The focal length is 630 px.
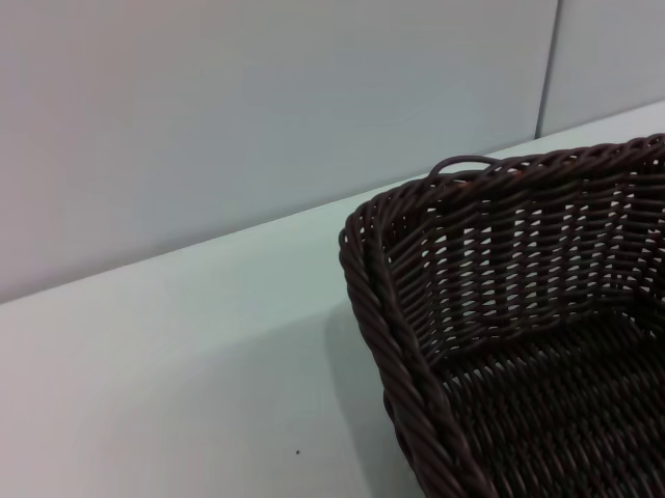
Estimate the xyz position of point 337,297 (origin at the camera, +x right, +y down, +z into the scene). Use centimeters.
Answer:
(0.8, 3.1, 43.5)

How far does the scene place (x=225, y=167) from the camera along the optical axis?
0.472 meters

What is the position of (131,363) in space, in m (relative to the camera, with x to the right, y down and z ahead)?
(-0.125, 0.072, 0.410)

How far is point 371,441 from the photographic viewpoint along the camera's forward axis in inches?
13.86

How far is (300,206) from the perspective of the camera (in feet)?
1.721

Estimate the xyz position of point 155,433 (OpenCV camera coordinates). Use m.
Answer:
(-0.099, 0.105, 0.369)

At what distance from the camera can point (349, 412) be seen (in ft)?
1.202

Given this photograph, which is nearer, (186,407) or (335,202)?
(186,407)

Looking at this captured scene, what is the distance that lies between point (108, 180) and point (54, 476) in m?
0.197

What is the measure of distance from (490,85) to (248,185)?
20.8 cm

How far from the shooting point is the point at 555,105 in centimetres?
54.5

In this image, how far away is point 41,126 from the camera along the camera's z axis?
1.317ft

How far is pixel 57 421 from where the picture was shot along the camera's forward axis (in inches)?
15.02

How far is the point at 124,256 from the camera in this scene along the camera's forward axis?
1.622 ft

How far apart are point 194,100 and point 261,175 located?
0.280 feet

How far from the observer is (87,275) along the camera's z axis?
0.493 metres

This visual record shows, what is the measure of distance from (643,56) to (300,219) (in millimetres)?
324

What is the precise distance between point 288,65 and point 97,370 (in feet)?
0.781

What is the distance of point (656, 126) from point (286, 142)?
0.331m
